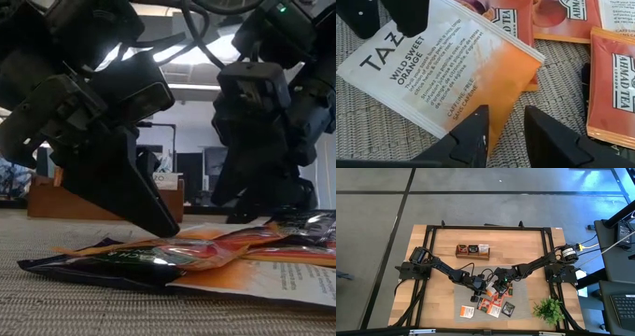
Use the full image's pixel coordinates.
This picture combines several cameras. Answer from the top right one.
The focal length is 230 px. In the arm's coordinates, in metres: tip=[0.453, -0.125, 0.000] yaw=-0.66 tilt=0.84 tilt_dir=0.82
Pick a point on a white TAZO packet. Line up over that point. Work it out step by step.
White TAZO packet: pixel (441, 74)
Spot straight below the gripper: (503, 112)
Error right in the image: about -0.031 m
Error up in the image: about 0.015 m
Image right, in the arm's axes = (cos(yaw), sin(yaw)) = (cos(-0.66), sin(-0.66)) = (0.790, -0.613)
Image up, in the arm's axes = (-sin(yaw), cos(yaw)) = (0.613, 0.790)
Move = error right * image right + error up * image up = -0.031 * (0.790, -0.613) + 0.015 * (0.613, 0.790) = (-0.015, 0.031) m
Target = tip + move = (0.453, -0.125) + (-0.015, 0.031) = (0.438, -0.094) m
Length of the move = sqrt((-0.015)^2 + 0.031^2) = 0.034 m
Lined up to begin with (within 0.02 m)? 0.034 >= 0.02, so no
